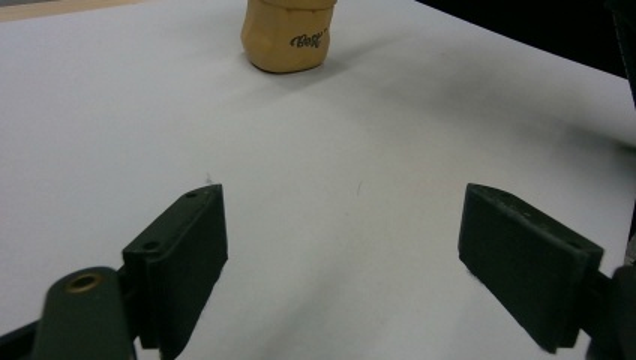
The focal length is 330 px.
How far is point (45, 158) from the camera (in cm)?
19.6
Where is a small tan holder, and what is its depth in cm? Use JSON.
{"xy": [285, 39], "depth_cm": 28.4}
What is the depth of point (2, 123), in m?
0.21
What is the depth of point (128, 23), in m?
0.34
